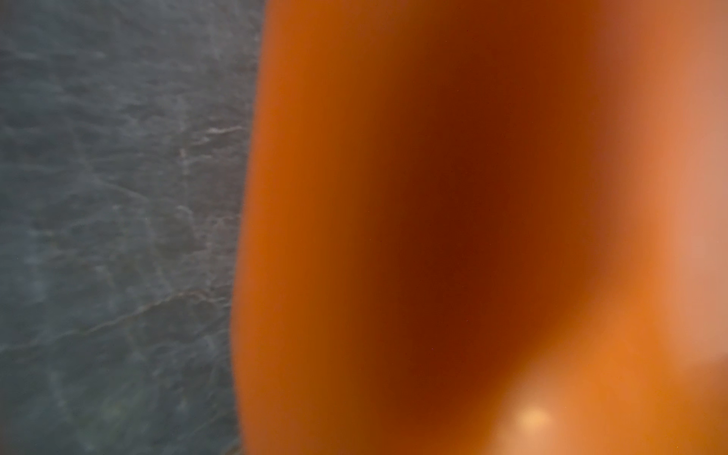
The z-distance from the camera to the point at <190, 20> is 6.6 cm.
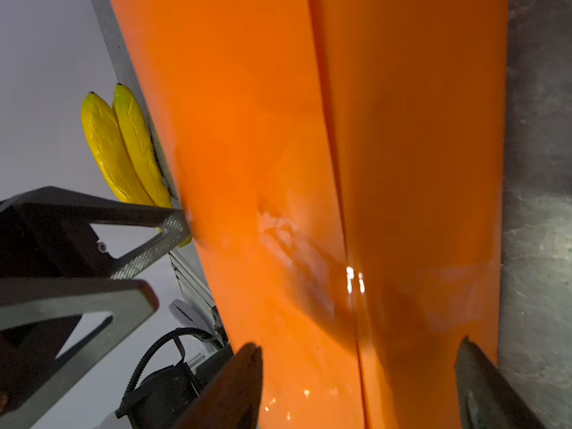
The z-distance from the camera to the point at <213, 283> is 18.0 cm.
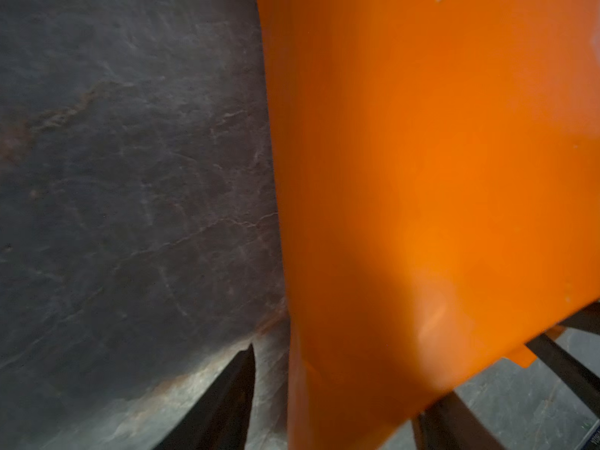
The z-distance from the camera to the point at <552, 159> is 6.9 cm.
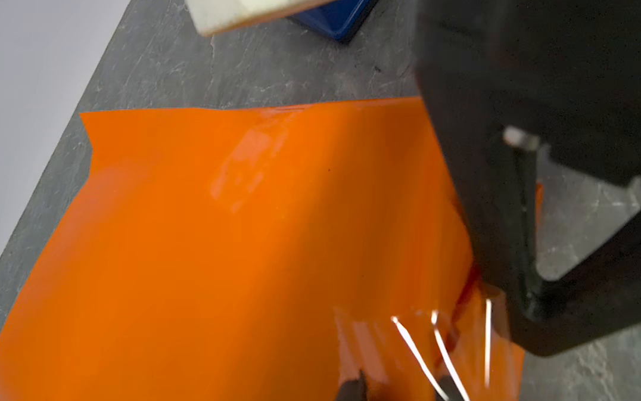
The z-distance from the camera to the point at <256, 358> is 12.6 cm.
